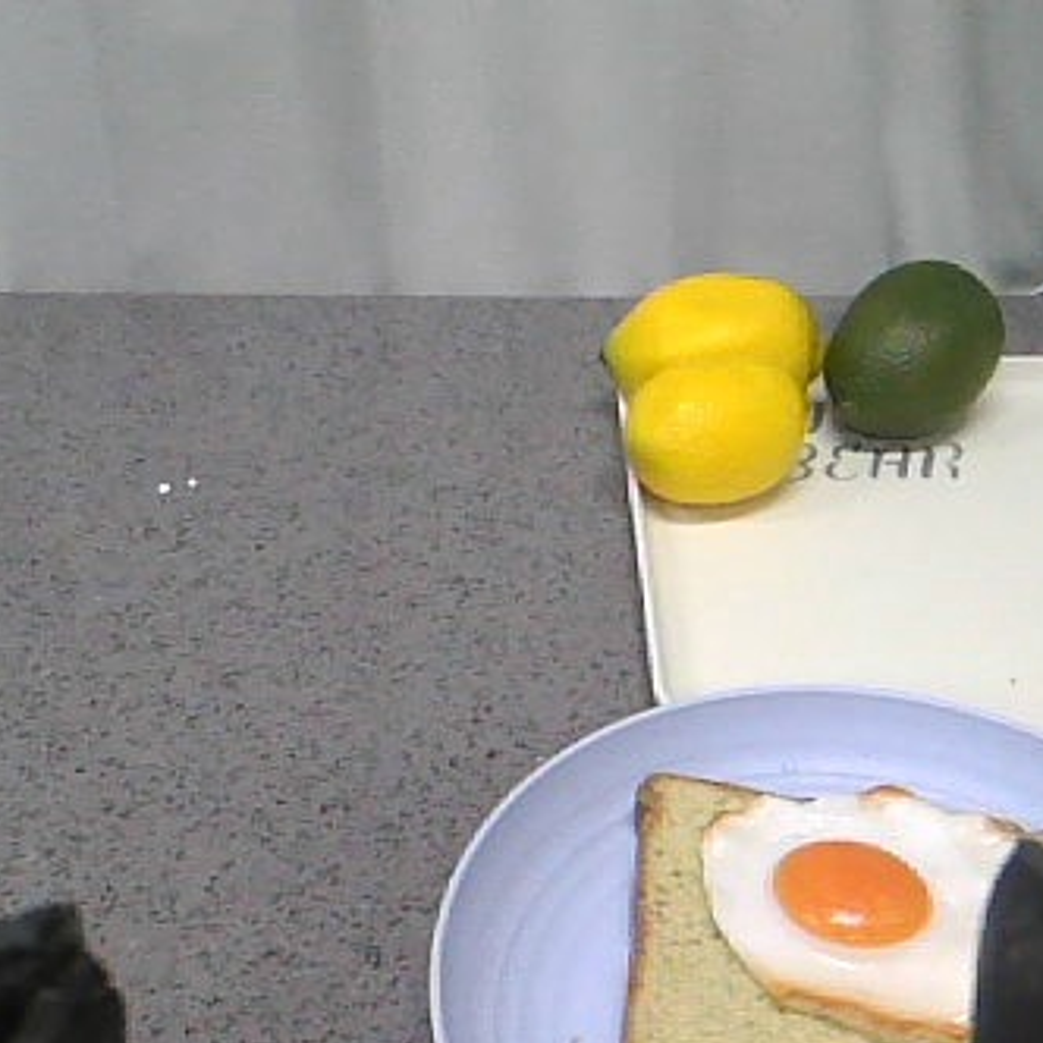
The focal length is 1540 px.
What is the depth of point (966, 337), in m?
0.620
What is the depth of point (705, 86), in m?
0.708
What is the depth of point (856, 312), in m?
0.630
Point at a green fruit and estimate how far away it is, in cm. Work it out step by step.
Position in the image: (915, 344)
Endpoints: (861, 435), (963, 272)
Size in pixels = √((963 − 861)² + (435 − 272)²) = 192 px
Actual size ≈ 7.6 cm
Depth = focal length × actual size ÷ size in pixels = 1540 × 7.6 ÷ 192 = 61.0 cm
